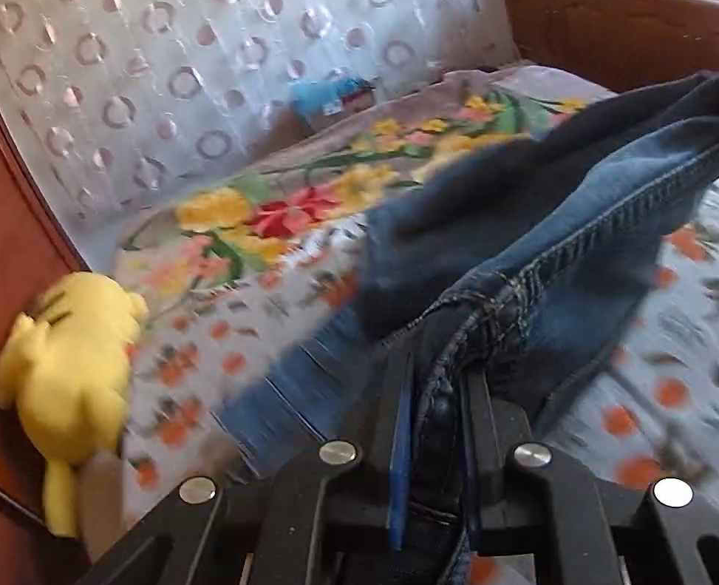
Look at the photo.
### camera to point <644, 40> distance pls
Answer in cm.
Point <644, 40> is at a depth of 122.3 cm.

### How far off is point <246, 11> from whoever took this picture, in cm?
Point <246, 11> appears at a camera distance of 160.3 cm.

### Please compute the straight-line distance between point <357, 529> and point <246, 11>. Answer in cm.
distance from point <357, 529> to point <246, 11> is roughly 200.2 cm

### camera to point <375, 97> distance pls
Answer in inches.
The depth of point <375, 97> is 77.2 in.

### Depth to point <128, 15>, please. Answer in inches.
The distance between the lens and point <128, 15> is 56.7 in.

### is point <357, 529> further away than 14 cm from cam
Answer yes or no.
No

